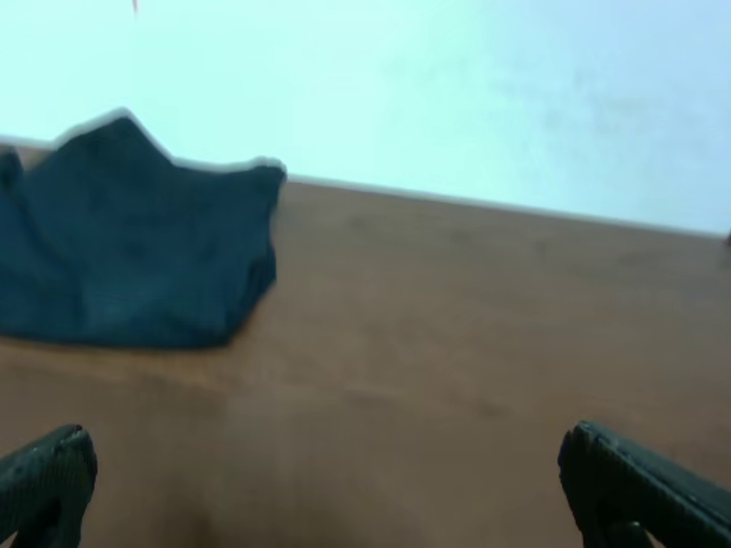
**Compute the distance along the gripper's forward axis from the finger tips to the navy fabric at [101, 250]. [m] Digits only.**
0.26

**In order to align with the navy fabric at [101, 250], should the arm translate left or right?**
left

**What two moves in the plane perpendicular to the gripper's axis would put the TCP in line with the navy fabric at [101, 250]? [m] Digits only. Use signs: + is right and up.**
(-0.16, -0.07)

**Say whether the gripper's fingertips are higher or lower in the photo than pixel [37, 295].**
lower

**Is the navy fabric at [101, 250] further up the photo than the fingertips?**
yes

